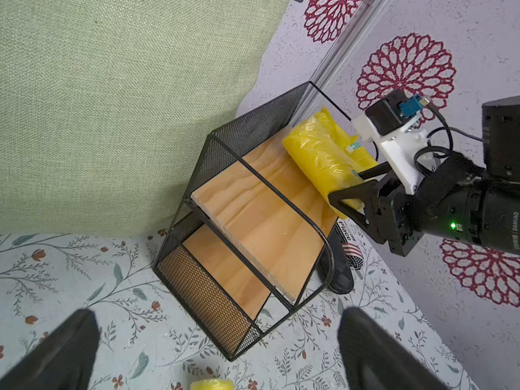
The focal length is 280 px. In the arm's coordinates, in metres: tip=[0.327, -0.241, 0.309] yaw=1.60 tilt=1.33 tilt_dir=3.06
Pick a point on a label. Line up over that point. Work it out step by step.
Label: pixel (516, 228)
Going straight down, the gripper lands: below the picture
Error right in the picture ~ 0.246 m
Error up in the picture ~ 0.098 m
Picture right, in the arm's axes = (cos(yaw), sin(yaw)) = (cos(1.60), sin(1.60)) = (-0.029, 1.000)
Picture up, in the arm's axes = (-sin(yaw), cos(yaw)) = (-1.000, -0.029)
Move = error right * picture right + error up * picture up = 0.246 * (-0.029, 1.000) + 0.098 * (-1.000, -0.029) = (-0.105, 0.243) m
New position = tip + move = (0.327, -0.241) + (-0.105, 0.243) = (0.222, 0.002) m
Distance to move = sqrt((-0.105)**2 + 0.243**2) = 0.265 m
Lined up already (within 0.02 m)? 0.265 >= 0.02, so no
